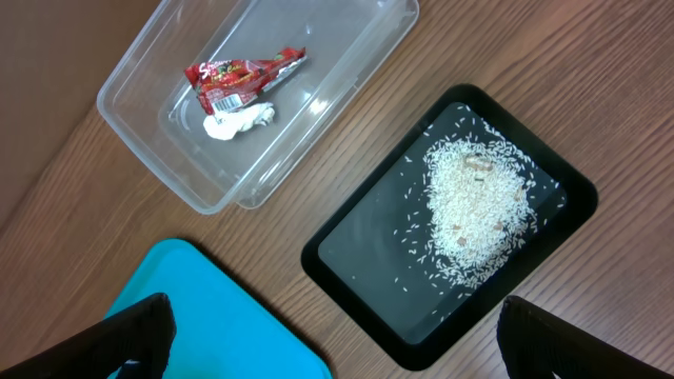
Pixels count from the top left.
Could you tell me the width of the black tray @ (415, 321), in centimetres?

Best guess: 20.0 centimetres.

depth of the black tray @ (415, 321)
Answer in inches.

16.0 inches.

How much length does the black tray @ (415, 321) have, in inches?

It measures roughly 11.5 inches.

